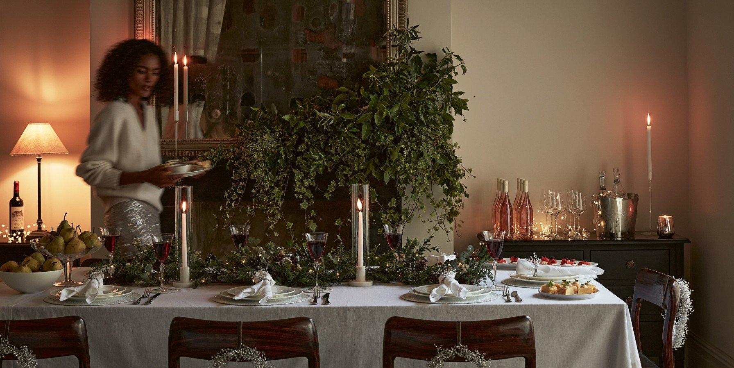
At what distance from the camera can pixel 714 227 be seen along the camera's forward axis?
322cm

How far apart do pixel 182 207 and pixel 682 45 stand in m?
3.01

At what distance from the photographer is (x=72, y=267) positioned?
8.77ft

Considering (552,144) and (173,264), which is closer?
(173,264)

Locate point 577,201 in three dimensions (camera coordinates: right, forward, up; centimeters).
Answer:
(118, 343, -10)

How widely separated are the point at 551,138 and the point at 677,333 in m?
1.78

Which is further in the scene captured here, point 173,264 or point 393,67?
point 393,67

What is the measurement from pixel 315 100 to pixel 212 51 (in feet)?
2.15

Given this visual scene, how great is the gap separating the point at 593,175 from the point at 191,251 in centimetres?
245

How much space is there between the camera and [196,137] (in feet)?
10.8

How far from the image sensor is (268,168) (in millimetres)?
3150

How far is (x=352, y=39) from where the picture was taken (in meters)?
3.31

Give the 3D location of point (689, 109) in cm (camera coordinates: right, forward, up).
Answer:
(187, 355, 43)

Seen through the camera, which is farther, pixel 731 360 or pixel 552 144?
pixel 552 144

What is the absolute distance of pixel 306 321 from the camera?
4.39ft

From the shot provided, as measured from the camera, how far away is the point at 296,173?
3125 millimetres

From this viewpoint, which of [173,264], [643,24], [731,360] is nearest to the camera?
[173,264]

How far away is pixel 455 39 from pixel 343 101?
873mm

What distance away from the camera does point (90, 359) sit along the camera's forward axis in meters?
1.69

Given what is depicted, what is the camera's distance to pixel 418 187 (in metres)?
3.10

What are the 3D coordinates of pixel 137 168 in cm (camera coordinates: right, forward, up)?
(-121, 323, 8)

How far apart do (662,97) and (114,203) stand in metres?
3.15

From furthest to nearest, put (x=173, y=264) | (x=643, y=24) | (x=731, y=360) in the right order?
(x=643, y=24) → (x=731, y=360) → (x=173, y=264)
